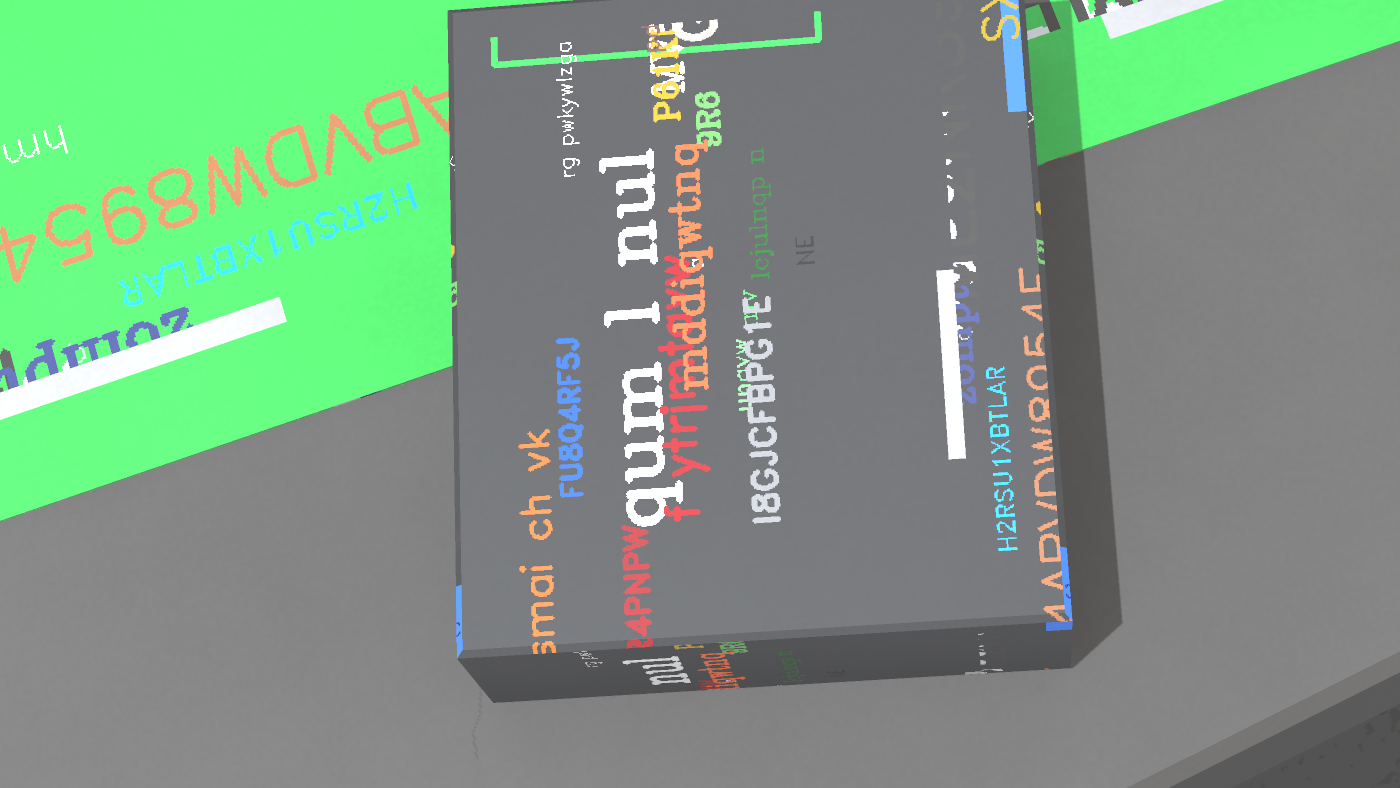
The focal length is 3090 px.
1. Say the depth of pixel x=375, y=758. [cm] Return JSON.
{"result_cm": 38.5}
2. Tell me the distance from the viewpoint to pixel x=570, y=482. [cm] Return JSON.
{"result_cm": 36.5}
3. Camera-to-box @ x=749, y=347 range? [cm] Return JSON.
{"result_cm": 36.8}
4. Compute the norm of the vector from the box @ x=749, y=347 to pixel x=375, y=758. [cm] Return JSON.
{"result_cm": 7.1}
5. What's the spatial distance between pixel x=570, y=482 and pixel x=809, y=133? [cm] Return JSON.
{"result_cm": 5.2}
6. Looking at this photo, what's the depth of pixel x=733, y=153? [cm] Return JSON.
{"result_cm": 37.5}
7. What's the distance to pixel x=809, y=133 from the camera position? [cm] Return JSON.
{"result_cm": 37.5}
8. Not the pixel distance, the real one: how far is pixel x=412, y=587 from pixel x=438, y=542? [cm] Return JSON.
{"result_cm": 0.7}
